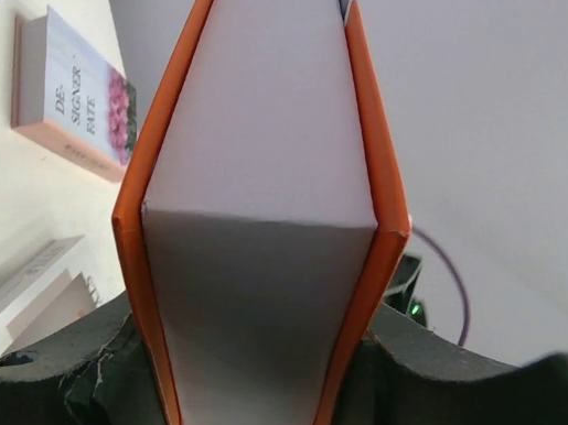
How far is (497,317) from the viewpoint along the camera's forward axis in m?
0.85

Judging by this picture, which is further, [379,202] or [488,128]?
[488,128]

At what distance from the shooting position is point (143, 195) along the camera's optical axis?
0.07 metres

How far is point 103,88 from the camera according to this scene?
2.106ft

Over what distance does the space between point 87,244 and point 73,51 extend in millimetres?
245

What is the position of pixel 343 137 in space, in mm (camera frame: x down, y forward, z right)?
(-13, 82, 10)

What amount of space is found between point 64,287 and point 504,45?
0.74 meters

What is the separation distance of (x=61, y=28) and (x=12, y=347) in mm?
379

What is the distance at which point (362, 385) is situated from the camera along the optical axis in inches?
3.37

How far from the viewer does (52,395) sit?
5.3 centimetres

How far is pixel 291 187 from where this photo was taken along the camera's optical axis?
7.4 cm

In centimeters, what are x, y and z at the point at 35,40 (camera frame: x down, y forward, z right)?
(-20.2, 53.6, -29.0)

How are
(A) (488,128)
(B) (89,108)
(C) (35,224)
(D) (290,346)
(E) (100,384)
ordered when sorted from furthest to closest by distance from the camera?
(A) (488,128) → (B) (89,108) → (C) (35,224) → (D) (290,346) → (E) (100,384)

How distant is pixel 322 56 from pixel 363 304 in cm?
5.0

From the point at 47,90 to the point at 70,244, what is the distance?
176 millimetres

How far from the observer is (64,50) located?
22.18 inches

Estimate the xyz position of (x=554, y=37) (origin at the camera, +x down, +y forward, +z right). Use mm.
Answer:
(-274, 767, 422)

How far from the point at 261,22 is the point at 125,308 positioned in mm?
68

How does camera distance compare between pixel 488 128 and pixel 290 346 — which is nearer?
pixel 290 346

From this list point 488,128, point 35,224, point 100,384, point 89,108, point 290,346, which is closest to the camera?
point 100,384

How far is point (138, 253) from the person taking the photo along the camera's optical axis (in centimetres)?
7.5

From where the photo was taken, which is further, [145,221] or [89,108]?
[89,108]

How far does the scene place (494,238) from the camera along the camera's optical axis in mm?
826
